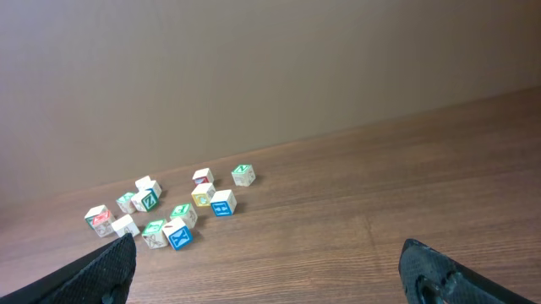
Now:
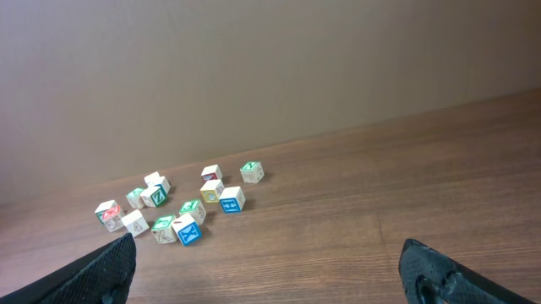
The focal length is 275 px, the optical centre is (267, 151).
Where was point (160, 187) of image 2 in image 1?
[151, 191]
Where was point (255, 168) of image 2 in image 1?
[246, 171]
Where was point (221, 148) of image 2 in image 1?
[213, 151]
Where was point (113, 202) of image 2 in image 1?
[103, 207]
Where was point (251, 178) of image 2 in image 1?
[242, 181]
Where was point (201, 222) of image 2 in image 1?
[192, 226]
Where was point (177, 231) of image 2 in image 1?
[167, 236]
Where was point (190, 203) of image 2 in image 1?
[181, 207]
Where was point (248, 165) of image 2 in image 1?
[240, 168]
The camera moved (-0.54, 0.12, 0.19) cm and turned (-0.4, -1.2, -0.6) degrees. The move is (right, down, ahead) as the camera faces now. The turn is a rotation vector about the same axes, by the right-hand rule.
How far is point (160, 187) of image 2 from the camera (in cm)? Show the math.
In image 1: (151, 191)
Lens distortion: small
Corrected for the turn = (151, 191) rotated by (0.4, 1.2, 0.6) degrees = (157, 188)
Parallax in x = 157 - 160 = -3 px, too small to triangulate
Depth: about 54.7 cm
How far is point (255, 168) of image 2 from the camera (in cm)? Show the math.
In image 1: (246, 171)
Lens distortion: small
Corrected for the turn = (246, 171) rotated by (0.4, 1.2, 0.6) degrees = (252, 169)
Parallax in x = 252 - 255 = -3 px, too small to triangulate
Depth: about 50.8 cm
